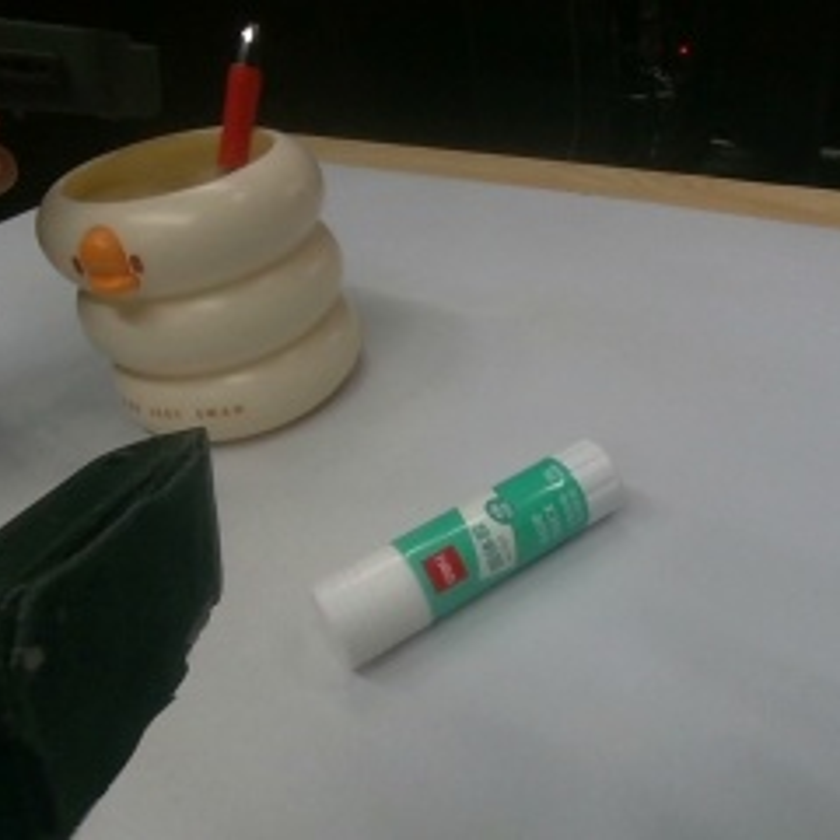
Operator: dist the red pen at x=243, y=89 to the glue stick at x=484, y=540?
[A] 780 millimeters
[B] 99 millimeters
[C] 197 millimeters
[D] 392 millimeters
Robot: C
